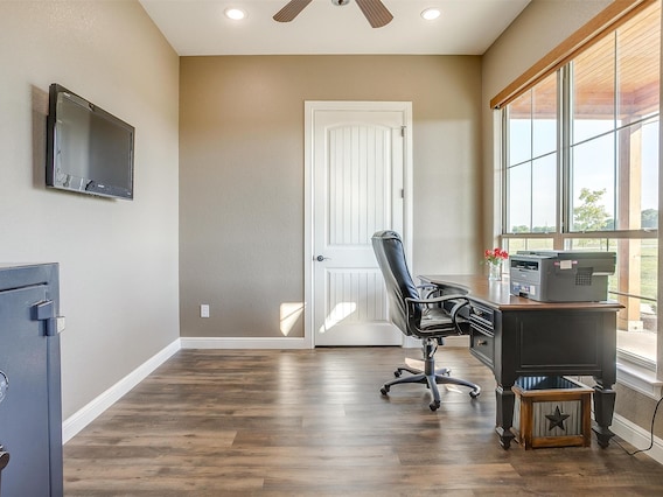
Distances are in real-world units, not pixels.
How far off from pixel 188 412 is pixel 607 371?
91.1 inches

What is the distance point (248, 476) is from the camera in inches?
66.5

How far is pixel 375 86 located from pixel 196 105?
1709mm

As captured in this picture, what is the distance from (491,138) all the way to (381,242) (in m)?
1.86

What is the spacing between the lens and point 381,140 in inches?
143

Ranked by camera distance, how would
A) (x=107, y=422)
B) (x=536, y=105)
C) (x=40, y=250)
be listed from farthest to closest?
(x=536, y=105) > (x=107, y=422) > (x=40, y=250)

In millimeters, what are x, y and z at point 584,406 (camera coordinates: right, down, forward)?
(1274, 797, 1884)

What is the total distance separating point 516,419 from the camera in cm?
201

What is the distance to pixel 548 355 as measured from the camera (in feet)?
6.04

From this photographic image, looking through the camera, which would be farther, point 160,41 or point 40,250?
point 160,41

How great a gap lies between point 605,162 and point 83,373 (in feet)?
10.6

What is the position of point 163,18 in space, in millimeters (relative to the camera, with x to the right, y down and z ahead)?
(-1316, -1812, 2984)

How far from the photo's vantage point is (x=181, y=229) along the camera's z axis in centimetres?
361

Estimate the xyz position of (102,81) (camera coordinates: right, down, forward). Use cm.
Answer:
(-141, -103, 233)

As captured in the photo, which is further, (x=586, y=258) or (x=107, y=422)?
(x=107, y=422)

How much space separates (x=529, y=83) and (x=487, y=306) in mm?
1929

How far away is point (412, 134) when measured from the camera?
361 centimetres

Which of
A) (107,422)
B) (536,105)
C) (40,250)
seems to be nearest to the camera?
(40,250)

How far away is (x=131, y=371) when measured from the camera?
269cm

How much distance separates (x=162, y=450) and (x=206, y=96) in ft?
9.88

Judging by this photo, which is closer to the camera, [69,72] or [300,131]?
[69,72]

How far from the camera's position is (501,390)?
187 cm

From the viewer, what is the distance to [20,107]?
5.62 feet
